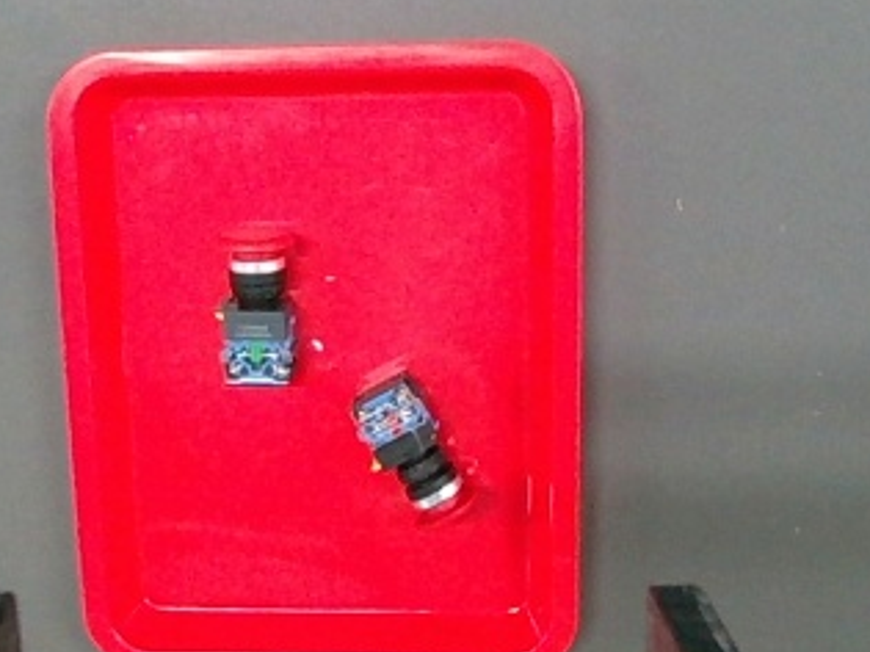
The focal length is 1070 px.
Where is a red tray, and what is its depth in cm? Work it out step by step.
Pixel: (247, 548)
Endpoints: (67, 360), (578, 360)
Span in the image = 578 − 67 = 511 px
Physical span ≈ 26.8 cm
Depth = focal length × physical span / span in the image = 1070 × 26.8 / 511 = 56.1 cm
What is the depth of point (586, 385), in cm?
57.0
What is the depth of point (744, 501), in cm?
57.4
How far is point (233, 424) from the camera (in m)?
0.583
